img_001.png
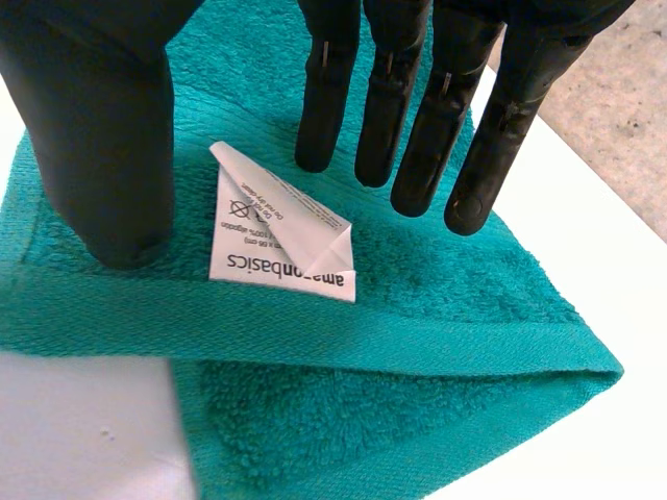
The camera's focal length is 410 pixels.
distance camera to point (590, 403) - 19.7 cm.
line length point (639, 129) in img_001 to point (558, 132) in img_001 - 10.4 cm.
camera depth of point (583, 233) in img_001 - 35.6 cm.
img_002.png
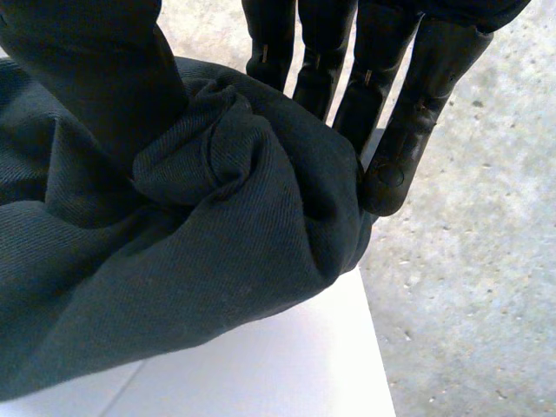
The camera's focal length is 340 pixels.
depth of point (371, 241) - 49.1 cm.
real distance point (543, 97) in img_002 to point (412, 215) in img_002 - 21.4 cm.
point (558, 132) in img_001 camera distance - 64.2 cm.
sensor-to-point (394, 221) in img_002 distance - 48.1 cm.
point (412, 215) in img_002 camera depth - 47.6 cm.
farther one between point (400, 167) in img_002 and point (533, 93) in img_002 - Point (533, 93) in img_002.
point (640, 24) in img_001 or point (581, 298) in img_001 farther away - Point (640, 24) in img_001.
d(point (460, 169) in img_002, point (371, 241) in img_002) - 15.3 cm.
